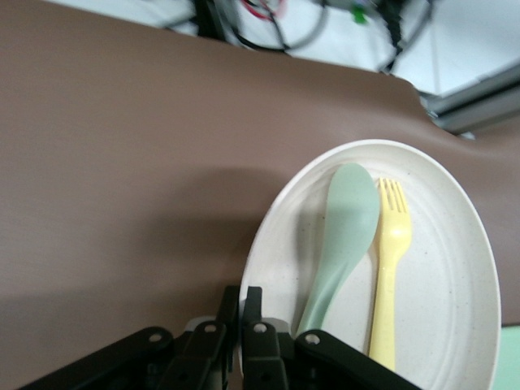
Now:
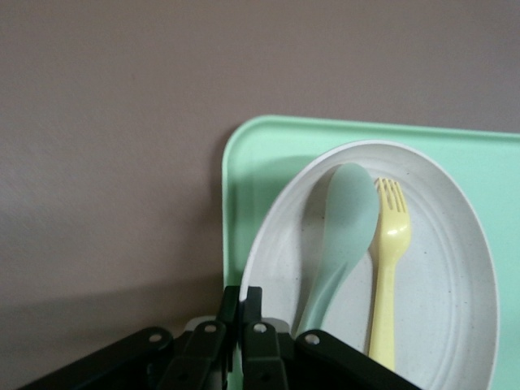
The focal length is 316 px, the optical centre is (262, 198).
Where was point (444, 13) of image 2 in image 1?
[495, 234]
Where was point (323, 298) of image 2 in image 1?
moved
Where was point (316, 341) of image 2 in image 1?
on the gripper
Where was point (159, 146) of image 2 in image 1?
hidden
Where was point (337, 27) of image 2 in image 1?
hidden
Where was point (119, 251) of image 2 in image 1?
out of view
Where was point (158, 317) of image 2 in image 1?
out of view
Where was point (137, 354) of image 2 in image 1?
on the gripper
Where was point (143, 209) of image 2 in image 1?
out of view
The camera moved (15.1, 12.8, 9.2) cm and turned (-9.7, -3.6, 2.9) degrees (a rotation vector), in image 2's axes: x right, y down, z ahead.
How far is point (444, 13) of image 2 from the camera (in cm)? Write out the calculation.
Same point in image 1: (495, 234)
Lens distortion: small
With the camera's turn undone = (495, 234) rotated by (9.7, 3.6, -2.9) degrees = (527, 168)
Disparity in y = 168 − 13 = 155 px
Pixels from centre = 168 − 198 = -30 px
Depth = (focal length × move down − pixels from centre × move ahead) / disparity = (316 × 12.8 − (-30) × 9.2) / 155 = (4044.8 − (-276)) / 155 = 4320.8 / 155 = 27.9 cm
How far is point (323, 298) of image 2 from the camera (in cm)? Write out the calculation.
Same point in image 1: it moved, so can't triangulate
Depth by eye ≈ 17.7 cm
